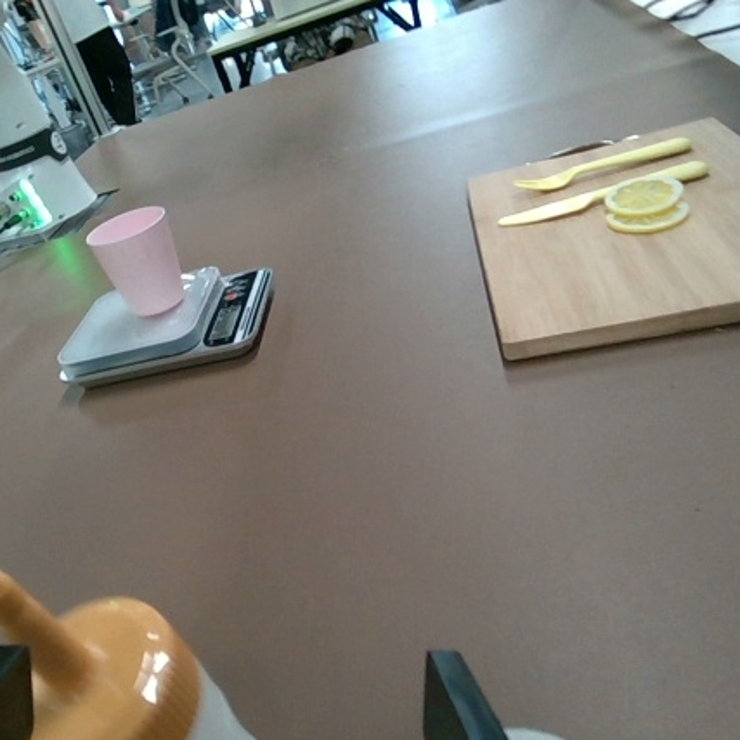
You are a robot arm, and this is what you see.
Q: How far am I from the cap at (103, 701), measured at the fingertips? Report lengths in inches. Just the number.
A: 1.3
